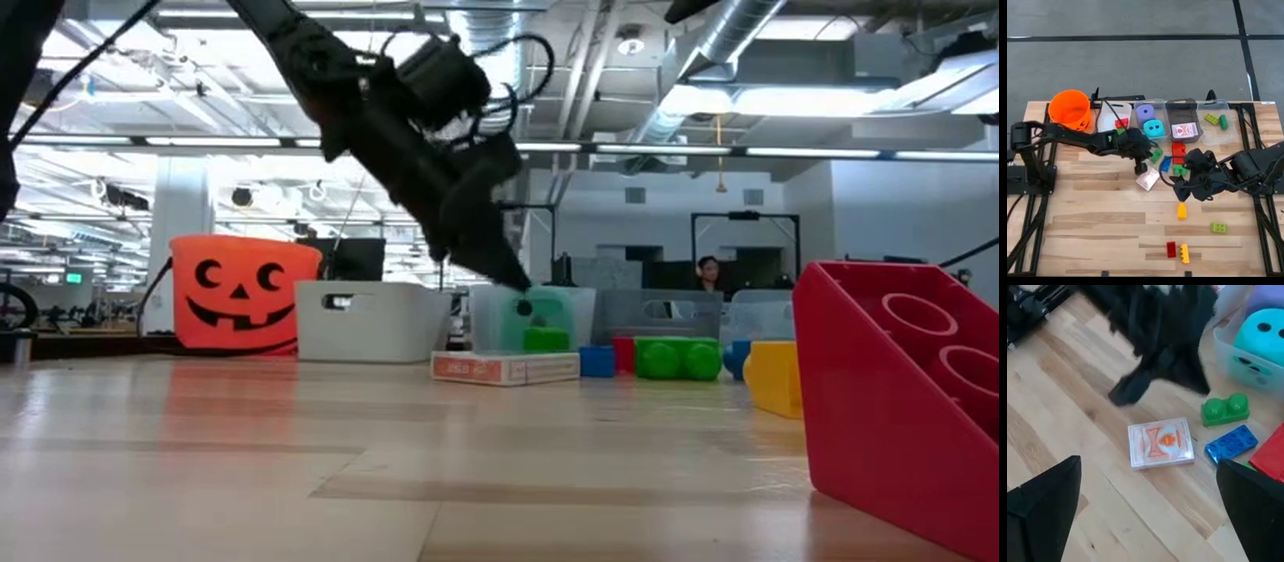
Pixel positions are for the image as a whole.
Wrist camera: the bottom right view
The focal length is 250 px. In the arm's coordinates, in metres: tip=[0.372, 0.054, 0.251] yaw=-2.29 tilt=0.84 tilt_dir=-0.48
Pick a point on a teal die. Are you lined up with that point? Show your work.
Teal die: at (1272, 332)
Where the gripper would land if lowered straight down: (1183, 520)
Gap right in the image ≈ 0.139 m
Gap up in the image ≈ 0.222 m
Image right, in the arm's axes = (cos(yaw), sin(yaw)) = (cos(-2.29), sin(-2.29)) = (-0.659, -0.752)
Image up, in the arm's axes = (-sin(yaw), cos(yaw)) = (0.752, -0.659)
Move = gap right * image right + gap up * image up = 0.139 * (-0.659, -0.752) + 0.222 * (0.752, -0.659) = (0.075, -0.251) m
Target = tip + move = (0.372, 0.054) + (0.075, -0.251) = (0.447, -0.197) m
Distance to move = sqrt(0.075^2 + (-0.251)^2) = 0.262 m
Lined up (within 0.02 m)? 0.262 >= 0.02, so no
